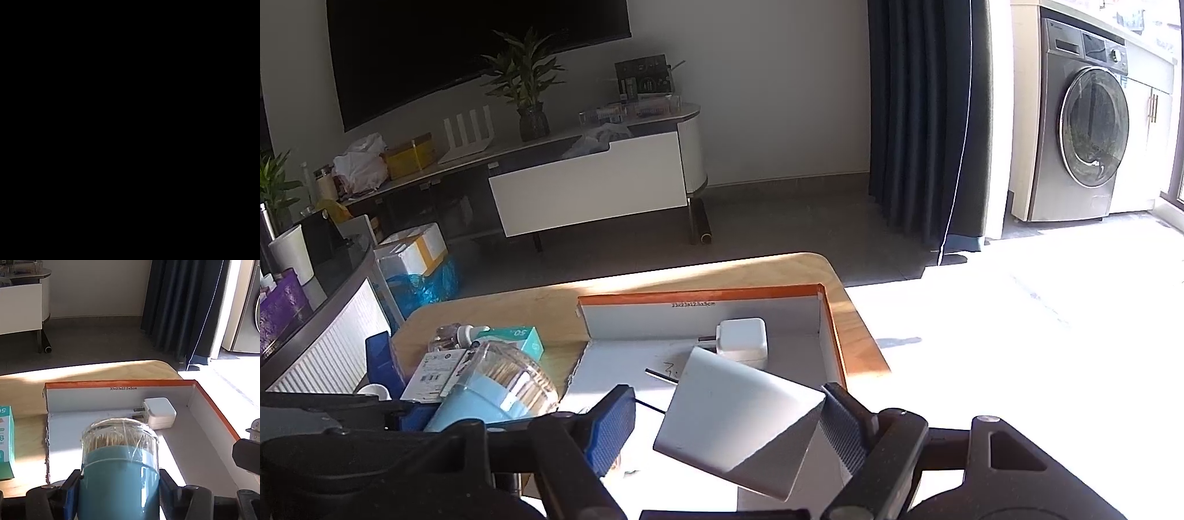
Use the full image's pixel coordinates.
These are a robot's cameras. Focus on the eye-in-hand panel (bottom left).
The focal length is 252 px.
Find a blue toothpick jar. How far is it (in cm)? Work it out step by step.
Position in the image: (120, 481)
Edge pixels: (81, 480), (159, 481)
Size in the image = √((159 - 81)² + (481 - 480)²) = 78 px
Actual size ≈ 3.7 cm
Depth = focal length × actual size / size in the image = 252 × 3.7 / 78 = 12.0 cm
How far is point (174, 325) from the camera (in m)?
1.16
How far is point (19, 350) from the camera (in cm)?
112.5
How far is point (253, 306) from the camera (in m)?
1.23
